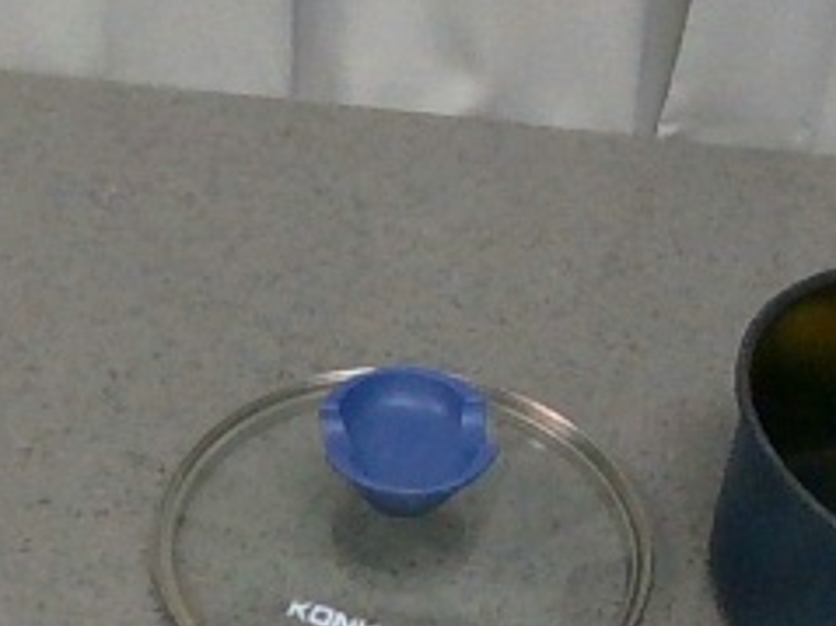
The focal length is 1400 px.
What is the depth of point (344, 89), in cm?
75.9
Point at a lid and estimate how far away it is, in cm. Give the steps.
Position in the image: (400, 554)
Edge pixels: (159, 556), (648, 556)
Apparent size = 648 − 159 = 489 px
True size ≈ 16.6 cm
Depth = focal length × true size / apparent size = 1400 × 16.6 / 489 = 47.5 cm
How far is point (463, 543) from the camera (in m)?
0.483
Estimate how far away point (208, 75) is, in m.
0.754
